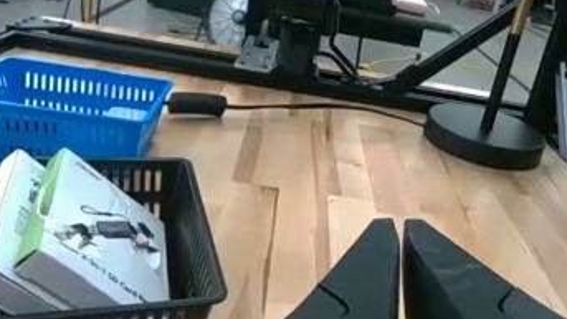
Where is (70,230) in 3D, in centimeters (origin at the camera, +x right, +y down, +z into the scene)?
(-11.2, 3.7, 30.0)

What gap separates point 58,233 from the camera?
29.1 cm

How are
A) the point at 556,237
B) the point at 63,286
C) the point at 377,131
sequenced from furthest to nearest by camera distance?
the point at 377,131, the point at 556,237, the point at 63,286

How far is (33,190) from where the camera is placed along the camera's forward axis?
340mm

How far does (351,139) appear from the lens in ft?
2.024

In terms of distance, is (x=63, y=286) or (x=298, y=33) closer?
(x=63, y=286)

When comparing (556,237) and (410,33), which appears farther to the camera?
(410,33)

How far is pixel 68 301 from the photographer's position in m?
0.279

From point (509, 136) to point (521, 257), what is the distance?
0.227 metres

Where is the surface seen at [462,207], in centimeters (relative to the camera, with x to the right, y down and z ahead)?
(18.0, 4.8, 52.2)

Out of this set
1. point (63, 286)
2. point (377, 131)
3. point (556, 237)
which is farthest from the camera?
point (377, 131)

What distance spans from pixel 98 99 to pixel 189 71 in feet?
0.728

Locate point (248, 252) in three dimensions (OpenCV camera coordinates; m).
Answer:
(-0.025, 0.071, 0.422)

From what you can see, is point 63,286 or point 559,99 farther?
point 559,99

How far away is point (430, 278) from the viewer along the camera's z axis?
3.06 inches

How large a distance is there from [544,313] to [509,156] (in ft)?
1.984

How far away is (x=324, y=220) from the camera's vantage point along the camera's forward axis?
1.544 ft

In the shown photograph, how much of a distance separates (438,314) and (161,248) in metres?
0.302

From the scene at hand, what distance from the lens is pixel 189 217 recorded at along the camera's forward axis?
35.8 cm

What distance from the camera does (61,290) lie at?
0.906 ft

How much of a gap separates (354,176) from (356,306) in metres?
0.483

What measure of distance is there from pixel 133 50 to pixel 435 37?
0.437m

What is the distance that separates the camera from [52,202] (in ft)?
1.020
